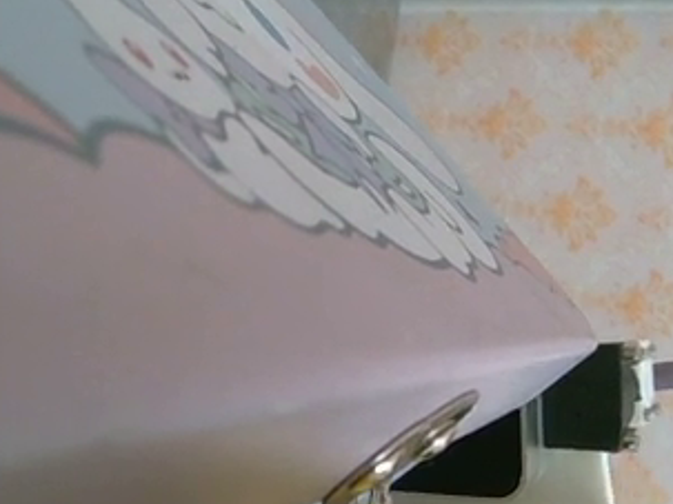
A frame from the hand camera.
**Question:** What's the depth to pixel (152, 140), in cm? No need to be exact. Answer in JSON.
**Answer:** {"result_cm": 8}

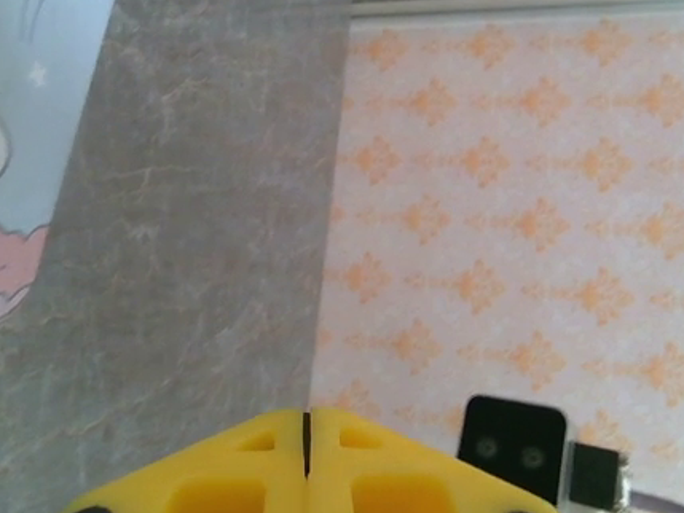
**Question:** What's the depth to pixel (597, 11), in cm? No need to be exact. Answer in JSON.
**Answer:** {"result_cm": 71}

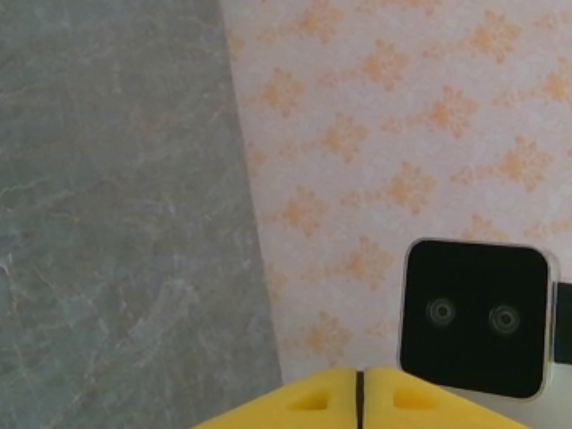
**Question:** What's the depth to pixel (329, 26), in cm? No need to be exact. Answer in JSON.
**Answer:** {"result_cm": 72}

